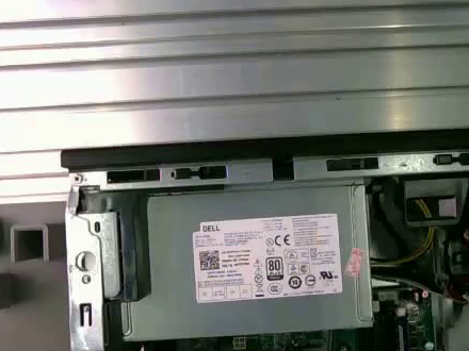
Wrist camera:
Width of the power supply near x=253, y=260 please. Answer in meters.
0.076 metres.
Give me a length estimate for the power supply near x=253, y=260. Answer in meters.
0.110 metres.
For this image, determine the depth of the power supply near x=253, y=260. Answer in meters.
0.224 metres.
